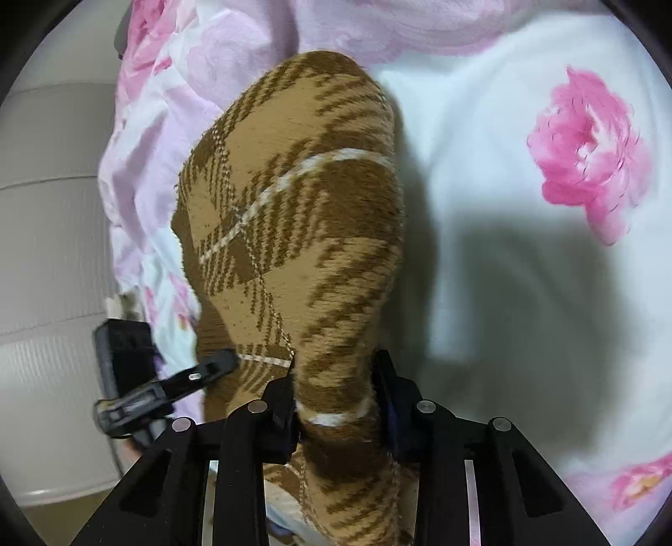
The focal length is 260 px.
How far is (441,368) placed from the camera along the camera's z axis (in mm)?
127

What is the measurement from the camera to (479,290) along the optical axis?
4.29 inches

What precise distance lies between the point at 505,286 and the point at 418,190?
0.201 feet

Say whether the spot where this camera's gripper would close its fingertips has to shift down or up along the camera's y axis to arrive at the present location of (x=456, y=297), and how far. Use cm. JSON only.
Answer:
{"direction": "up", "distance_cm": 3.2}

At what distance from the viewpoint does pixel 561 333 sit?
0.087 meters

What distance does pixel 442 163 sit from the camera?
10.6 centimetres

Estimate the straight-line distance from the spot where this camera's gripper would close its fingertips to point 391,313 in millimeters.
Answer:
36

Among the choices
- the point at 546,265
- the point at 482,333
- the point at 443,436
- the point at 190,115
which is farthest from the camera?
the point at 190,115

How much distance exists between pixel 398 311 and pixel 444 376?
44 mm

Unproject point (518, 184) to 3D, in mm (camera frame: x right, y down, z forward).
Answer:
(79, -46, 87)

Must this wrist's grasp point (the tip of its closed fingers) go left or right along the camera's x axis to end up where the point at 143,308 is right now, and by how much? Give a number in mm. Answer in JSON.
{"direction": "left", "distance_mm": 405}

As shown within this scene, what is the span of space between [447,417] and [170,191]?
30.6cm

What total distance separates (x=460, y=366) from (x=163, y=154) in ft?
1.071

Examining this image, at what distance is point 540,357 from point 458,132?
11.4 centimetres

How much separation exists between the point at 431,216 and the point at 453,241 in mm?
16

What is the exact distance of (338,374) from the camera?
0.073 m

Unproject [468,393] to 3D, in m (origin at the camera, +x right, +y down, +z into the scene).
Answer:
(0.069, 0.056, 0.119)

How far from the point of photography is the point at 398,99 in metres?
0.109

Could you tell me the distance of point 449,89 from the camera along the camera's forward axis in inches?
3.60

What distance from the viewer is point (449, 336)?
4.79 inches

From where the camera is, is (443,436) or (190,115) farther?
(190,115)

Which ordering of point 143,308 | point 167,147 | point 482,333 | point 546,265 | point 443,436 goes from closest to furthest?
point 443,436 < point 546,265 < point 482,333 < point 167,147 < point 143,308

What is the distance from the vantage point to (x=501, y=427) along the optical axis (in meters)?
0.062

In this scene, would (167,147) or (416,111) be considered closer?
(416,111)

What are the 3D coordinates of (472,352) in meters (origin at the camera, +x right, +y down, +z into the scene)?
(0.066, 0.031, 0.115)

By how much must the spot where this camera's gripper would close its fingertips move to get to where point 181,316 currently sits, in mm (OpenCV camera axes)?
(-227, 2, 188)
